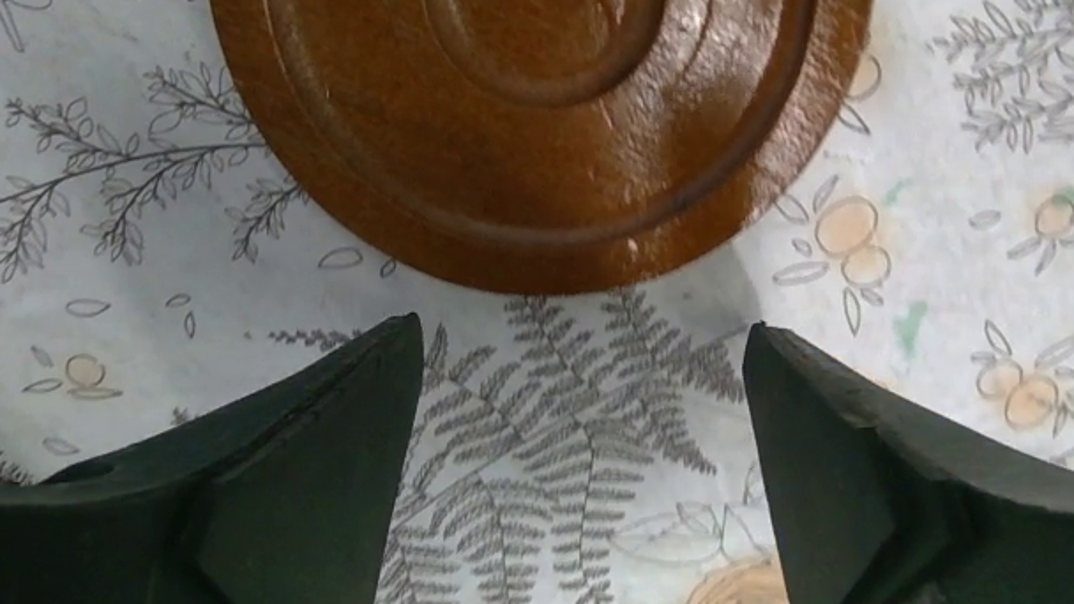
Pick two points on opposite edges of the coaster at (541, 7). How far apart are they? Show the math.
Actual span ~ 10.7 cm
Edges: (226, 55), (857, 55)
Span in the image = 857 - 226 = 631 px
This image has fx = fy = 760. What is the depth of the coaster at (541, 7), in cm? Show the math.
Depth = focal length * actual span / span in the image = 760 * 10.7 / 631 = 12.9 cm
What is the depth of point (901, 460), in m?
0.080
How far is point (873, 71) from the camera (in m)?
0.143
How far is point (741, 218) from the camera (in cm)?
13.9
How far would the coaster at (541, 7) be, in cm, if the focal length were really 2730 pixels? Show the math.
Depth = focal length * actual span / span in the image = 2730 * 10.7 / 631 = 46.3 cm
